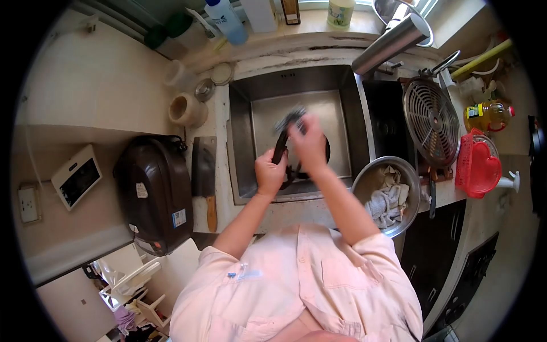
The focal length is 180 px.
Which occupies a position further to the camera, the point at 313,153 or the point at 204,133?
the point at 204,133

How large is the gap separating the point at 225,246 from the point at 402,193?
0.499m

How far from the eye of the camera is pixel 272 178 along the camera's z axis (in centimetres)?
36.7

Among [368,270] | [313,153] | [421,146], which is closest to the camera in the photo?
[368,270]

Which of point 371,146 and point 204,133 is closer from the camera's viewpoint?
point 371,146

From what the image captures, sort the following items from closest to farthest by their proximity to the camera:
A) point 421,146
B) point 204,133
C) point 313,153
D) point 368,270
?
point 368,270 → point 313,153 → point 421,146 → point 204,133

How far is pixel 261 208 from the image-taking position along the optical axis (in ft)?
1.228

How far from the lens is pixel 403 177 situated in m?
0.413

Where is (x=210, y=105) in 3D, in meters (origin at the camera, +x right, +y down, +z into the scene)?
(-0.225, -0.233, 0.530)

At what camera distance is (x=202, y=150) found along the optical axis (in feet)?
1.775

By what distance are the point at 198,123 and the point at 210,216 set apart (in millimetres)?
307

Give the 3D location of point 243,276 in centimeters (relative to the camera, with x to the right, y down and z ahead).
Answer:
(-5.5, 16.6, 24.6)

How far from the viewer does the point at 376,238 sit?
0.948 ft

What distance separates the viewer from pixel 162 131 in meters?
0.448

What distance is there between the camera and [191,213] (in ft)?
1.656

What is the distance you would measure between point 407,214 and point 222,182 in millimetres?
593

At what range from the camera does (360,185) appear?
1.488 feet

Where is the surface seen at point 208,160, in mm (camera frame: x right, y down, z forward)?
(-224, -45, 536)

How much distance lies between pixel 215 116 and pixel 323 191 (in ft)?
1.358

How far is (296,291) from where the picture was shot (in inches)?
8.24

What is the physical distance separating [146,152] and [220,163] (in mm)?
236

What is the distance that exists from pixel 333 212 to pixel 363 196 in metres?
0.180
